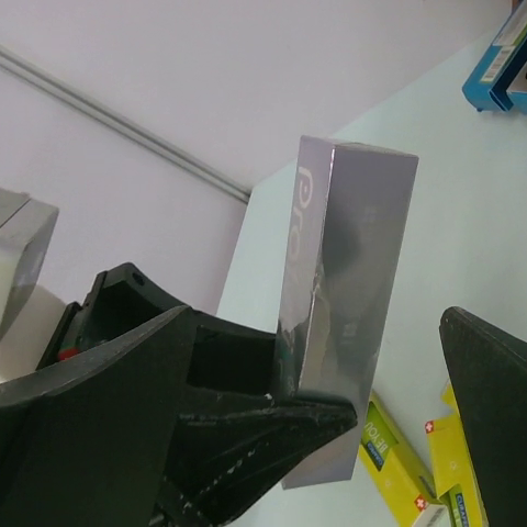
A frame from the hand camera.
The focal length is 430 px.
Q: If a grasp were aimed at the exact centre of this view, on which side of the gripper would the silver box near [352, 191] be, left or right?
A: right
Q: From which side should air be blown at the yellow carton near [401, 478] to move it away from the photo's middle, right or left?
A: left
